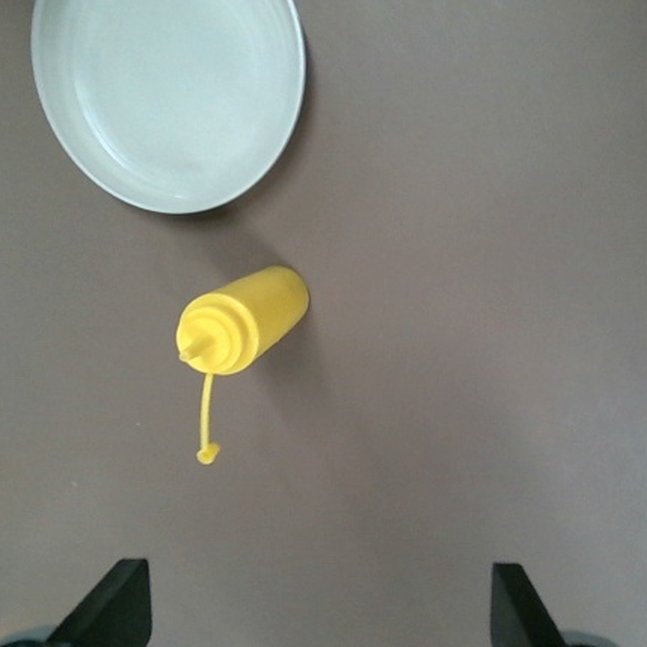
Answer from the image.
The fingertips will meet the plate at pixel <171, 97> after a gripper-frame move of 12.8 cm to the left, 22.3 cm up and 29.1 cm forward.
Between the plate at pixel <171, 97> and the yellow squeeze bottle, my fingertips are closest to the yellow squeeze bottle.
